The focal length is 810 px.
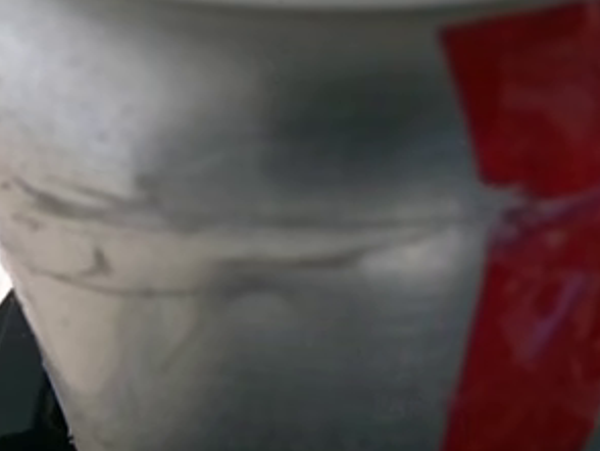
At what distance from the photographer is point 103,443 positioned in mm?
69

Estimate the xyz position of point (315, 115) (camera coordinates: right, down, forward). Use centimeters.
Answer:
(0.1, -0.7, 4.9)

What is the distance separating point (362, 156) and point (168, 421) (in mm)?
27

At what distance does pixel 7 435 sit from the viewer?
0.08 meters

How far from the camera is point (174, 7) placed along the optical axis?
0.05 metres

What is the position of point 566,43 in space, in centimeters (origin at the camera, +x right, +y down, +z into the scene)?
(1.6, -1.1, 4.8)

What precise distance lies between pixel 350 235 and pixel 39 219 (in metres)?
0.02

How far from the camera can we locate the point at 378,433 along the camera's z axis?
62mm

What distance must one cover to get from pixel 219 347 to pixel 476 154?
0.02 metres

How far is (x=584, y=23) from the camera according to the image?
48 millimetres

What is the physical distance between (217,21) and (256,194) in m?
0.01

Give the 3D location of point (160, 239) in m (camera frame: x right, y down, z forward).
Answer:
(-0.009, 0.001, 0.052)

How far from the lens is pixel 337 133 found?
0.162 feet

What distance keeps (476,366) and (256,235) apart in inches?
0.77

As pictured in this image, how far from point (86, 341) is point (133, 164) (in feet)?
0.06

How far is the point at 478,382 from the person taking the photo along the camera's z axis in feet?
0.20

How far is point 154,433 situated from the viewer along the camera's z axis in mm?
64

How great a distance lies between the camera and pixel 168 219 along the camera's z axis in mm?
51
